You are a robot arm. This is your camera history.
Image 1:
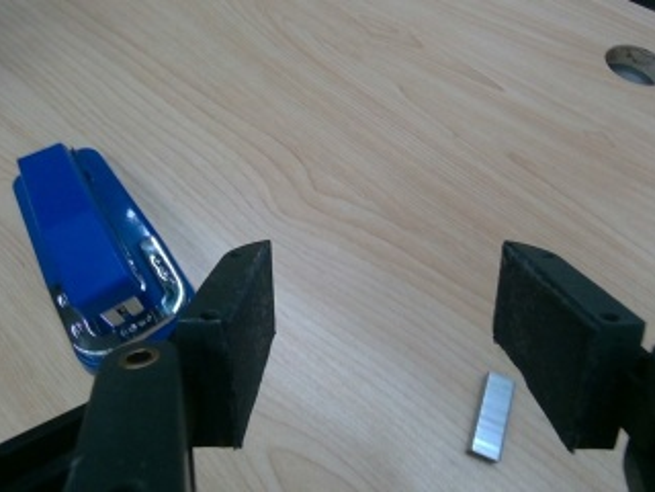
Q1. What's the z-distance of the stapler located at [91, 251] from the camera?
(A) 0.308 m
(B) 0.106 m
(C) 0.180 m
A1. (C) 0.180 m

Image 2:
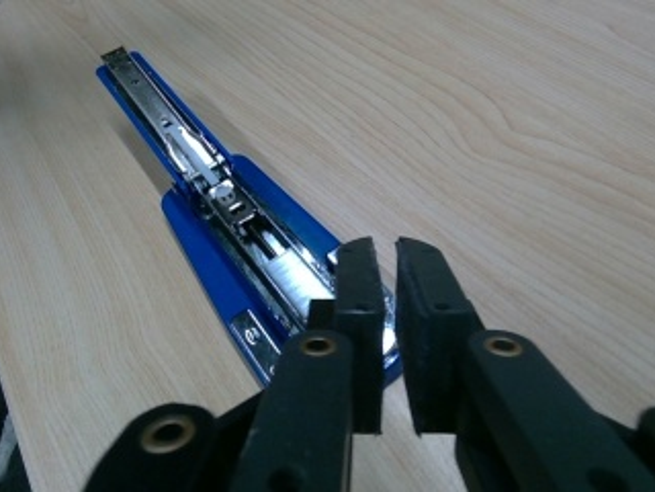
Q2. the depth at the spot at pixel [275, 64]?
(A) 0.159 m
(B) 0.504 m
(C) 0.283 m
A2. (C) 0.283 m

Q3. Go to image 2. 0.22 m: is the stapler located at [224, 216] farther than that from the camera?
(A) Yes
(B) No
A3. (B) No

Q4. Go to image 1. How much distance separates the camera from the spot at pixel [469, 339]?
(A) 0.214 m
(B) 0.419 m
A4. (A) 0.214 m

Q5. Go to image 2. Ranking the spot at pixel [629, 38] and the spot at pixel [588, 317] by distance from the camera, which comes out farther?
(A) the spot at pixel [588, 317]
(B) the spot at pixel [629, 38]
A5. (B) the spot at pixel [629, 38]

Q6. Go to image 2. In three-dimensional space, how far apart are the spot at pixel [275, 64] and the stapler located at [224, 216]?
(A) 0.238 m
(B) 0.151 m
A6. (B) 0.151 m

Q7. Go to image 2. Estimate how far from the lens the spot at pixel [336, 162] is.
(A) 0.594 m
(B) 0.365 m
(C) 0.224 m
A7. (C) 0.224 m

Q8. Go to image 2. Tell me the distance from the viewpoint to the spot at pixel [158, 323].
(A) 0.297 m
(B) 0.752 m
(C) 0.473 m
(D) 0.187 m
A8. (D) 0.187 m

